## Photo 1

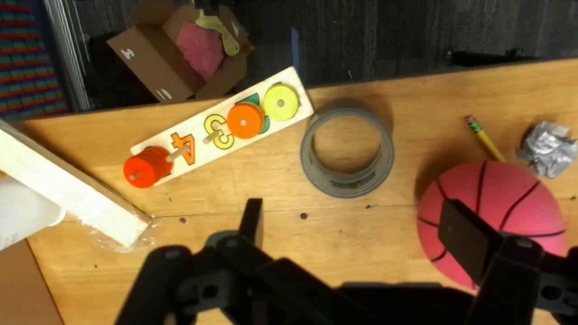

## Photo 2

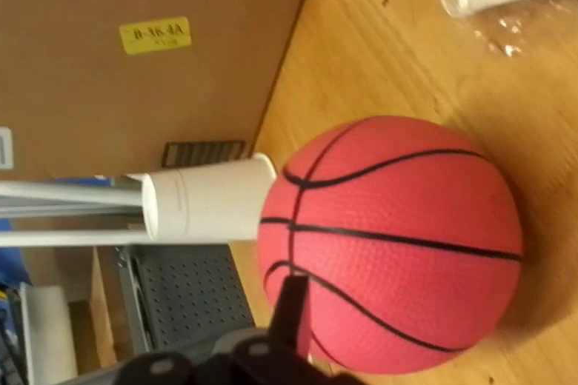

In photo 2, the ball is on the right.
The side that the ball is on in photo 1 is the right.
